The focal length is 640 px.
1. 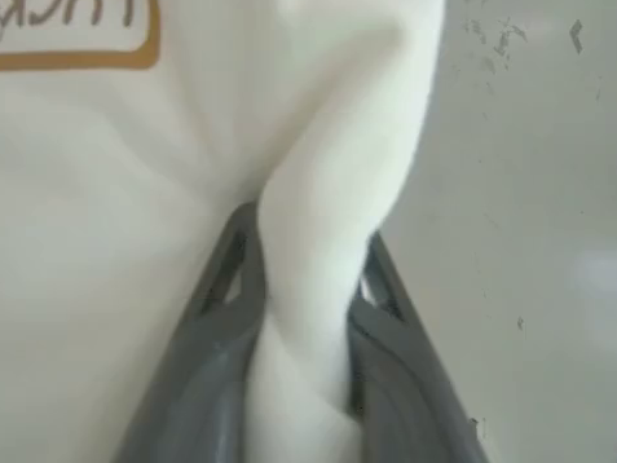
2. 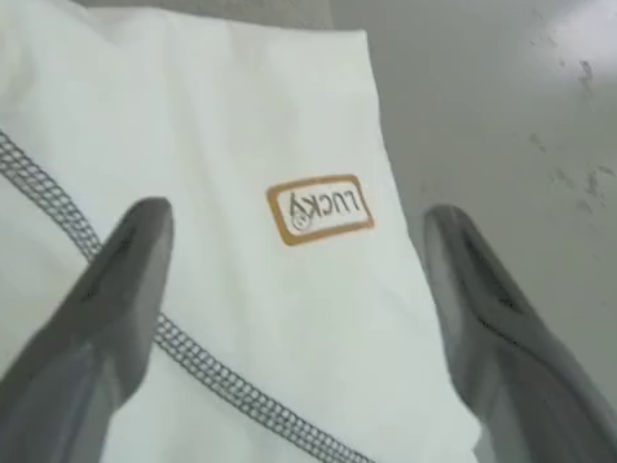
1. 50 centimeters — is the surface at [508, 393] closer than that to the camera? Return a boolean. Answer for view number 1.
False
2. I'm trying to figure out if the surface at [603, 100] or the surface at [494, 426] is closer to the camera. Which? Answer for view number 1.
The surface at [494, 426]
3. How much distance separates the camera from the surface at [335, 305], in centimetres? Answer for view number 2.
20.2 centimeters
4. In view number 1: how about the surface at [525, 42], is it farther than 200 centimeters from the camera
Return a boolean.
False
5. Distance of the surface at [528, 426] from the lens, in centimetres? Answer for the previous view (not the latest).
103.6 centimeters
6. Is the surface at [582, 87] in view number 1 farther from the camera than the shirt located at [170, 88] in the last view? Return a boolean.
True
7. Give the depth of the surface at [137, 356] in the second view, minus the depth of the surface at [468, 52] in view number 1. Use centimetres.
-78.6 centimeters
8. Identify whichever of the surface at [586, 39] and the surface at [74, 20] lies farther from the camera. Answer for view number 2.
The surface at [586, 39]
